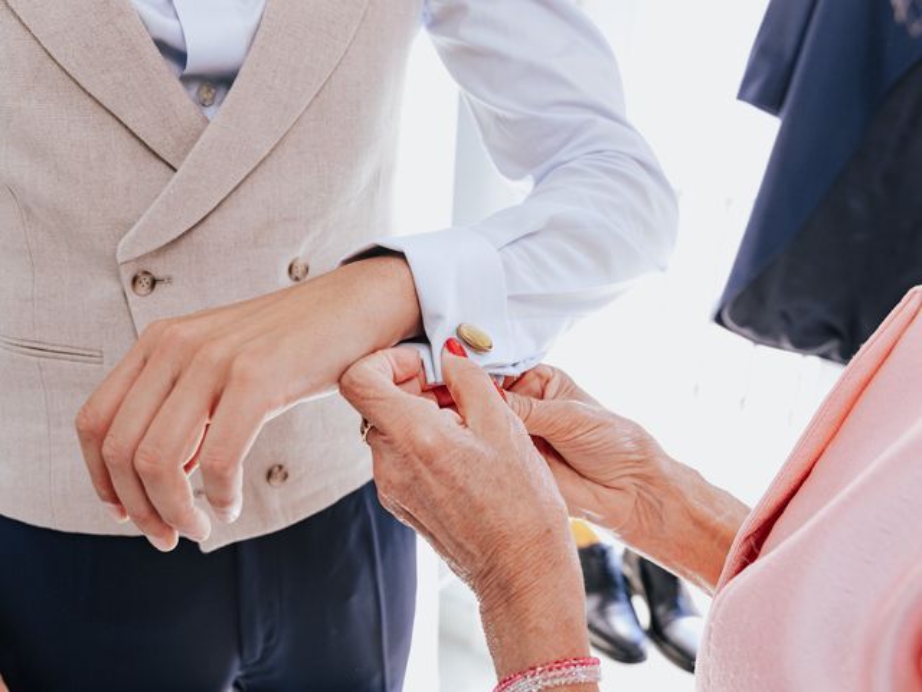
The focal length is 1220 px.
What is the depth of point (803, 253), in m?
1.443
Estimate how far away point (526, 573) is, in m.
0.832
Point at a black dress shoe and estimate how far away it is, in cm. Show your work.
Location: (666, 610)
Edge pixels: (631, 551), (693, 671)
Span in pixels = sqrt((693 - 631)**2 + (671 - 551)**2) = 135 px
Physical span ~ 20.0 cm
Distance from the camera = focal length * physical span / span in pixels = 1220 * 20.0 / 135 = 180.7 cm
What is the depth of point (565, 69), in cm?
103.8
